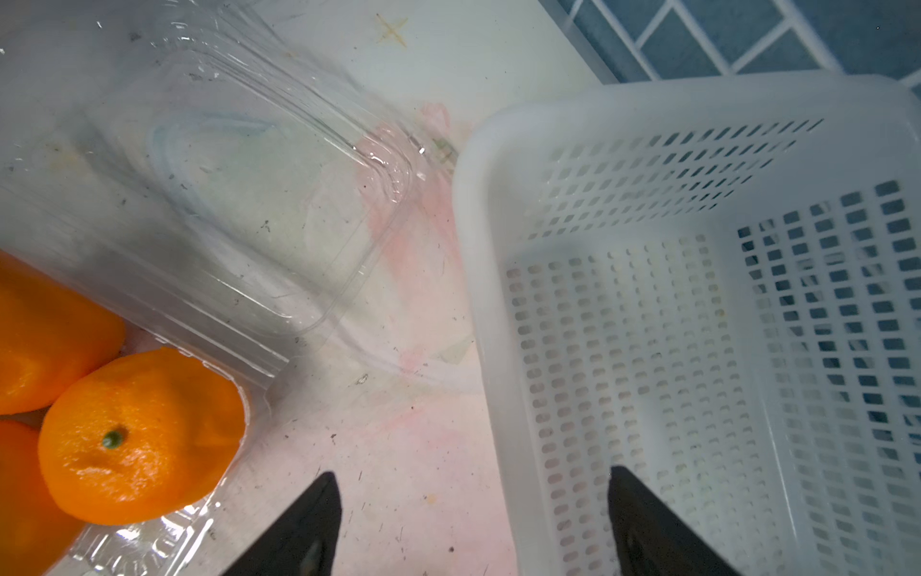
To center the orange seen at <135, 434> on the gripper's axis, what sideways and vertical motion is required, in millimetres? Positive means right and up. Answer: -145, -26
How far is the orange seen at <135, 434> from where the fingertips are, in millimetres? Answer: 152
